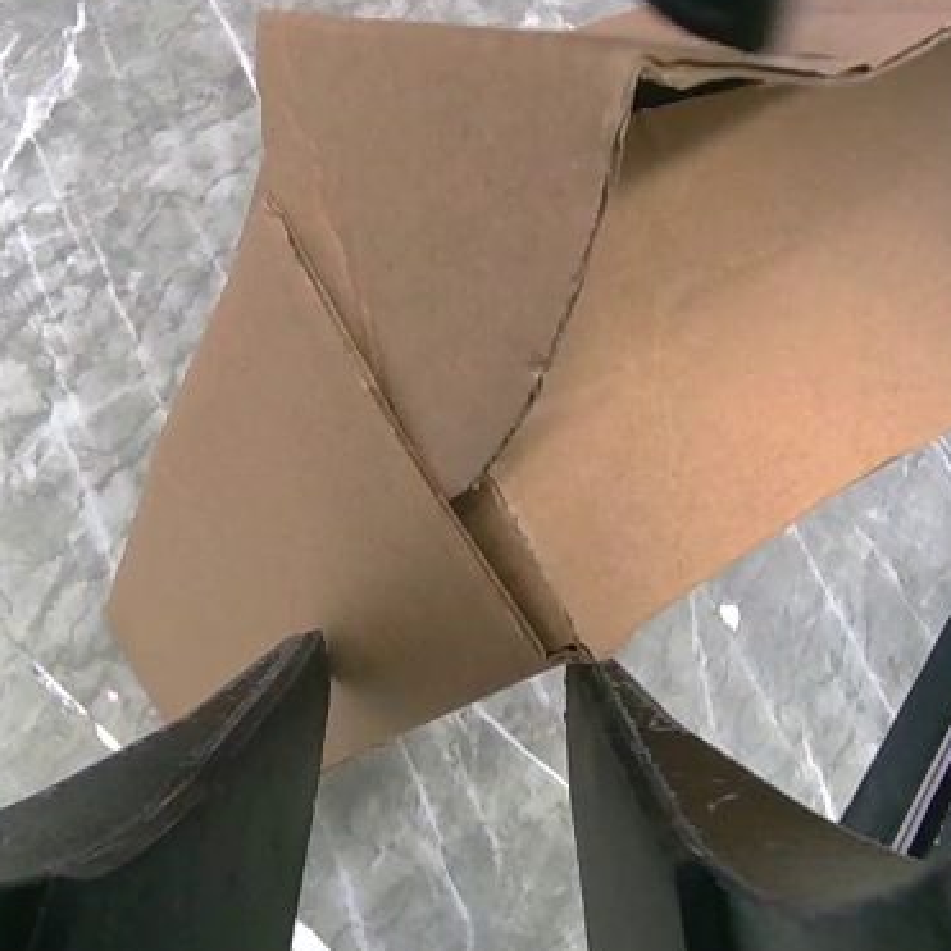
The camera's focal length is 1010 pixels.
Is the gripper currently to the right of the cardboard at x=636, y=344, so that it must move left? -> No
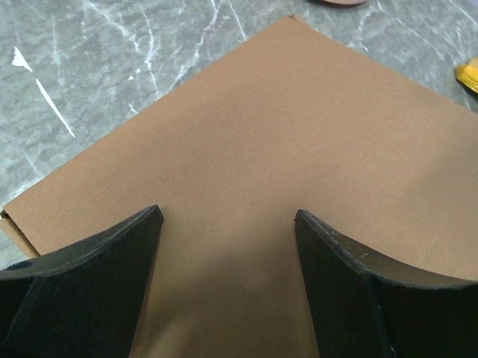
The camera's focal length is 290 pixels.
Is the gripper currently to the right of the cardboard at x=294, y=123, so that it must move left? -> No
